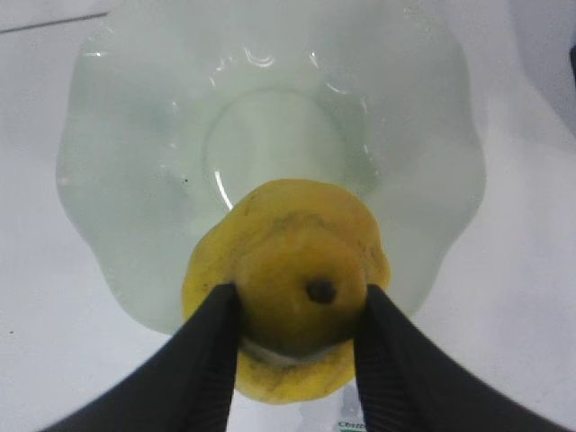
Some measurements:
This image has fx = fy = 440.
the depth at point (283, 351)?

0.101 meters

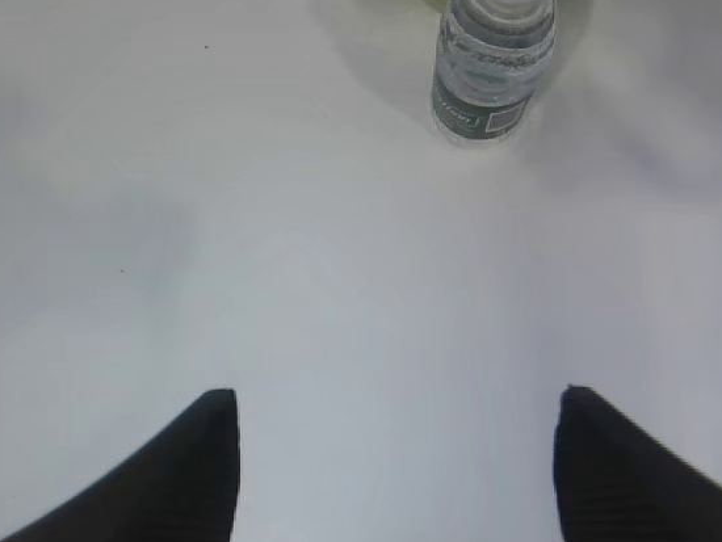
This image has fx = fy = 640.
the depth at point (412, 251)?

0.421 meters

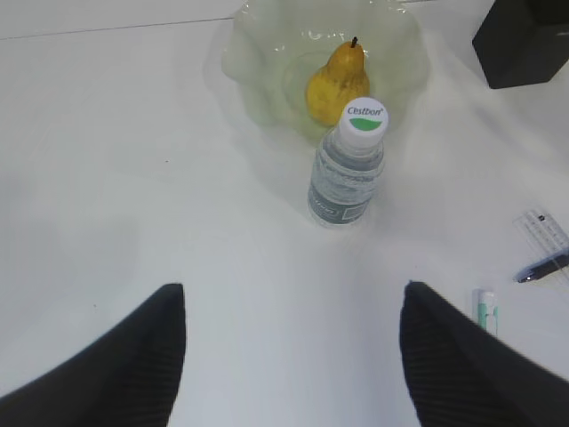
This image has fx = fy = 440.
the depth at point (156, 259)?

0.438 meters

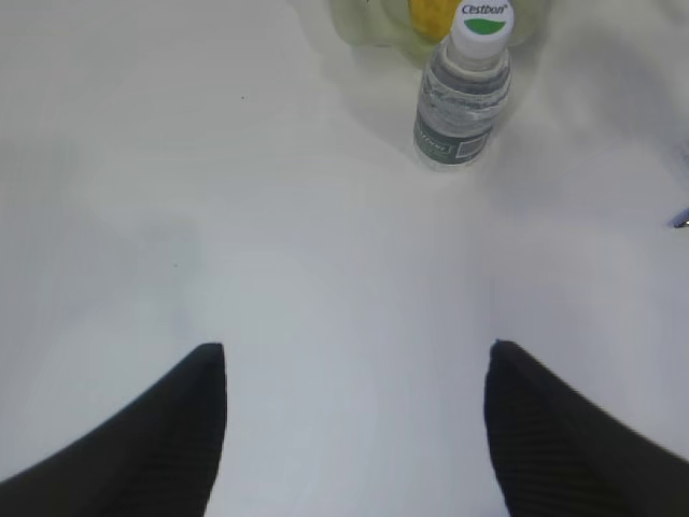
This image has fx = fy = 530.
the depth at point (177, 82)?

0.497 meters

